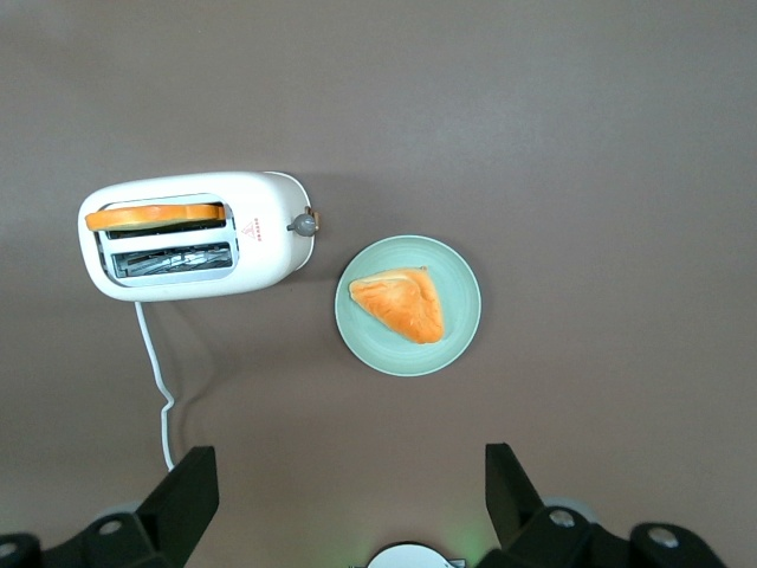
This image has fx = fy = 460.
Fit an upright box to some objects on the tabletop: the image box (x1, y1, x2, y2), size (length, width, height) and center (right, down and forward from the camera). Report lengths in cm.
green plate: [335, 235, 481, 376], [19.6, 19.1, 1.9], [4.0, 3.1, 63.7] cm

